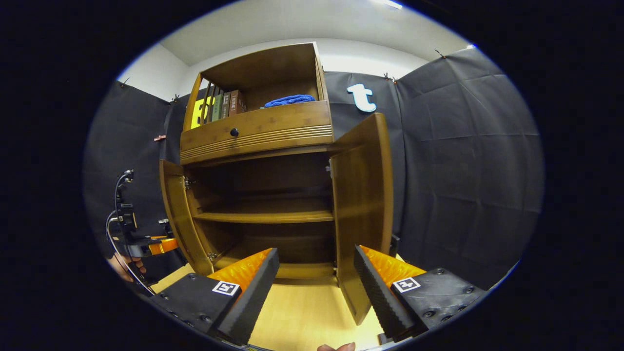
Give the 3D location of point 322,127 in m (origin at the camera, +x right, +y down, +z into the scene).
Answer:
(0.026, -0.163, 0.410)

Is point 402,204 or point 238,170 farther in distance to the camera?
point 402,204

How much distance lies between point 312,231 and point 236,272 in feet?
2.747

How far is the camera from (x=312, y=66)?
639mm

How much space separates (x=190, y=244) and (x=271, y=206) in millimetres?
400

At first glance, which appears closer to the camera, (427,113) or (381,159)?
(381,159)

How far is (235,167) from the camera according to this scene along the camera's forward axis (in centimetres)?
82.1

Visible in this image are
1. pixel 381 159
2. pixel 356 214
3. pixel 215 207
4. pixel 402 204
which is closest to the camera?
pixel 381 159

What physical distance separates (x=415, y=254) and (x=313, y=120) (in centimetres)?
127.7

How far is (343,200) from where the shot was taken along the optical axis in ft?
1.068

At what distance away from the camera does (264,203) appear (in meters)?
0.711

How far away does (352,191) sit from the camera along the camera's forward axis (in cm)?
25.9

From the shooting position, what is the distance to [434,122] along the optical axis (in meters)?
0.725

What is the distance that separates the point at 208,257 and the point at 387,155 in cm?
75.0

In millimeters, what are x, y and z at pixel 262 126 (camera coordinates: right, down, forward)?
(-149, -175, 415)

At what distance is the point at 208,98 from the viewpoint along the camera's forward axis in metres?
0.600

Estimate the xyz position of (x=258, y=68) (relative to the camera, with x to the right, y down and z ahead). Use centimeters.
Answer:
(-28.6, -65.4, 58.0)

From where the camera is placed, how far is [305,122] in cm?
41.2

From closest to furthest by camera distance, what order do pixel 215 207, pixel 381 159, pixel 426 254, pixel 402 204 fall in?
pixel 381 159
pixel 215 207
pixel 426 254
pixel 402 204

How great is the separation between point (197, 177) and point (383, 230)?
2.244 feet

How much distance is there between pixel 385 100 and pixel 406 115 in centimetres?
21.7

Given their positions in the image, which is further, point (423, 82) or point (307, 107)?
point (423, 82)

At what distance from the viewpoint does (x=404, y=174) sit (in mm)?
1063
